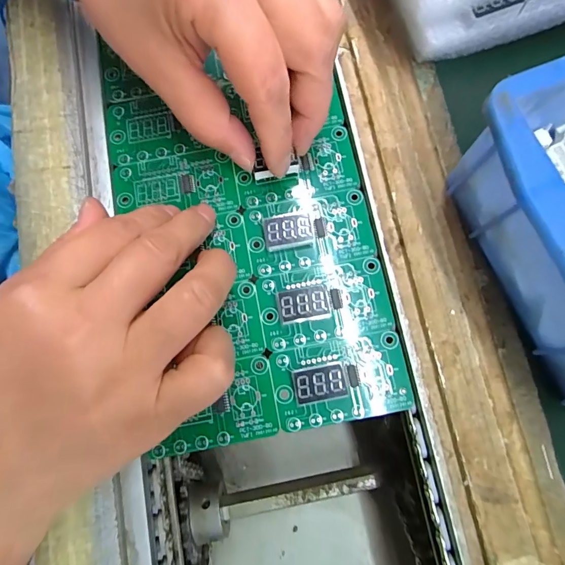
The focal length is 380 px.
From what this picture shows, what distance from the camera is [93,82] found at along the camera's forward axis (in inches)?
8.20

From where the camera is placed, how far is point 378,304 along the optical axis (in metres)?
0.185

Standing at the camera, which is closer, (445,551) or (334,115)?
(445,551)

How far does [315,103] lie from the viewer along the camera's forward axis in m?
0.167

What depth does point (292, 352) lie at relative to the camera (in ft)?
0.595

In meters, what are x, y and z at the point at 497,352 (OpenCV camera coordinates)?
(0.094, 0.031, 0.168)

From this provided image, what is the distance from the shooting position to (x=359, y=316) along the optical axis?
184mm

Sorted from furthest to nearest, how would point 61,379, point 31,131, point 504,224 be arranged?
point 31,131 > point 504,224 > point 61,379

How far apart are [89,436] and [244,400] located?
66 millimetres

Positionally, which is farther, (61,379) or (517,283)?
(517,283)

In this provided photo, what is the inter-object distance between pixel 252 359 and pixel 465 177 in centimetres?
12.4

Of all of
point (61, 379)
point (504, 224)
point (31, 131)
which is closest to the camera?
point (61, 379)

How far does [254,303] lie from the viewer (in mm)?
187

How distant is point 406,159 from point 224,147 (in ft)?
0.290

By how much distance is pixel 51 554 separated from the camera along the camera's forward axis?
157 mm

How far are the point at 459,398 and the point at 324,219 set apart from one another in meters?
0.102

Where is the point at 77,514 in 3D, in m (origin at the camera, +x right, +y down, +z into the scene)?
(-0.085, 0.096, 0.159)

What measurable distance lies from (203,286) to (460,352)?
11.6 cm

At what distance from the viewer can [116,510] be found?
160 millimetres

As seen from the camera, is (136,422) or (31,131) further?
(31,131)

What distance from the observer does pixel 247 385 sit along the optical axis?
17.9cm

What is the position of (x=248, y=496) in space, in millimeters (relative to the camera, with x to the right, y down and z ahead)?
(-21, 130, 234)

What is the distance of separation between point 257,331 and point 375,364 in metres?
0.058
